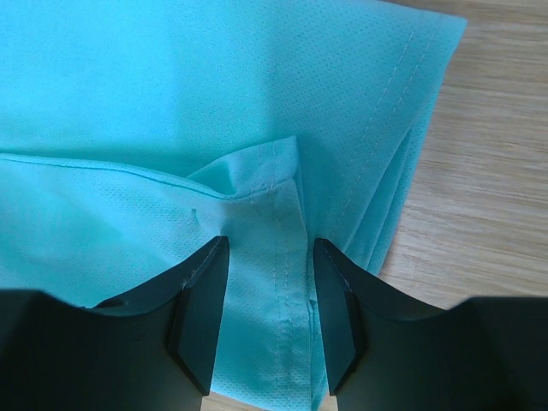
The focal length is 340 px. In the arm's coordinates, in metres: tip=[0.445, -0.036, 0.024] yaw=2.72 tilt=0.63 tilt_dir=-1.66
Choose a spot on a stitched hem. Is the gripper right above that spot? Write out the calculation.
Stitched hem: pixel (279, 214)
Where the gripper would land: (269, 245)
Offset right in the picture ~ 0.004 m
Offset up in the picture ~ 0.015 m
Picture right, in the arm's axes = (cos(yaw), sin(yaw)) = (cos(2.72), sin(2.72)) = (-0.912, 0.409)
Picture up, in the arm's axes = (-sin(yaw), cos(yaw)) = (-0.409, -0.912)
Move = offset right * picture right + offset up * picture up = 0.004 * (-0.912, 0.409) + 0.015 * (-0.409, -0.912) = (-0.010, -0.012) m
Goal = tip + move = (0.445, -0.036) + (-0.010, -0.012) = (0.435, -0.048) m
Distance to move = sqrt((-0.010)**2 + (-0.012)**2) = 0.016 m
Lined up (within 0.02 m)? 0.016 < 0.02, so yes
